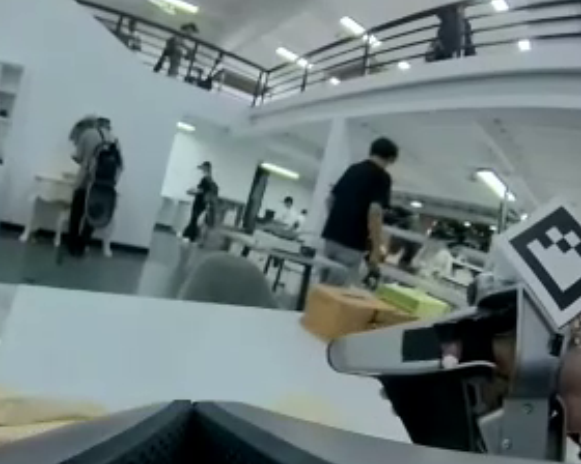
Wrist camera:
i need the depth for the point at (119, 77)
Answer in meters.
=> ~3.168 meters
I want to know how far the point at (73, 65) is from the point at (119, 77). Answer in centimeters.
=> ~56.7 centimeters
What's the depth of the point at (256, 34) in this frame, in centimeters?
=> ~670.1 centimeters
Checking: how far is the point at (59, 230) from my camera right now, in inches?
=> ~108.2 inches
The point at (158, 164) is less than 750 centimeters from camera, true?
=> Yes
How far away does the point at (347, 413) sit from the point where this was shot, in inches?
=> ~16.7 inches
